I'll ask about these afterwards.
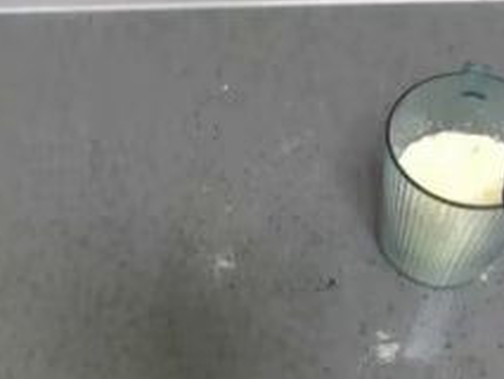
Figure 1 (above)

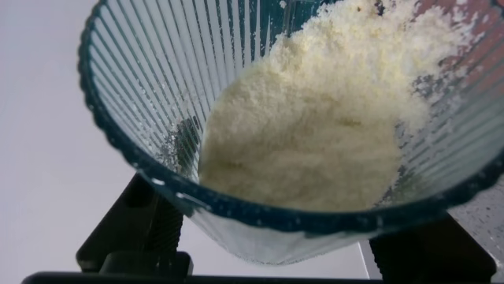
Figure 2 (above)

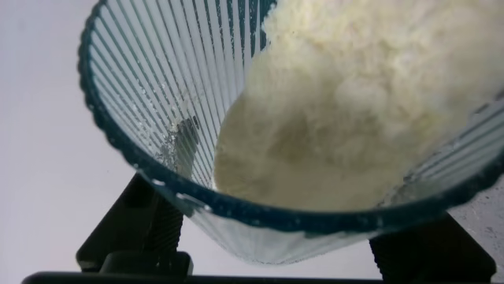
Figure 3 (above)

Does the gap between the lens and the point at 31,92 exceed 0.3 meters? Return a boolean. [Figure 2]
true
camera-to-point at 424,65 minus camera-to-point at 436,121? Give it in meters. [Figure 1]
The point at 424,65 is 0.118 meters farther back.
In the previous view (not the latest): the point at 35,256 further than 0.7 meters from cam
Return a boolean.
false
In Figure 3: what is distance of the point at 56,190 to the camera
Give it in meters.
Depth: 0.316 meters.
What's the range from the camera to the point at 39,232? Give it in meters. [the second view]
Estimated at 0.364 meters.
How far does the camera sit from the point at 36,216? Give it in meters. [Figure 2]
I'd estimate 0.364 meters.
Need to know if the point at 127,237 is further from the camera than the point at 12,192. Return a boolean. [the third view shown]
false
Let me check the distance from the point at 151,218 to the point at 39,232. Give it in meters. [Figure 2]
That's roughly 0.412 meters.
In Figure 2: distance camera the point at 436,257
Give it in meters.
Roughly 0.067 meters.
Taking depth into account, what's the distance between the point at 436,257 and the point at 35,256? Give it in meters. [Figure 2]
My estimate is 0.483 meters.
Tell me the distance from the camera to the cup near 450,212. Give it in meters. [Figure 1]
Roughly 0.398 meters.
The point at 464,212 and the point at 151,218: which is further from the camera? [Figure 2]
That's the point at 464,212.
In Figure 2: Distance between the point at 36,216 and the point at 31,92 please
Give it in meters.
I get 0.178 meters.
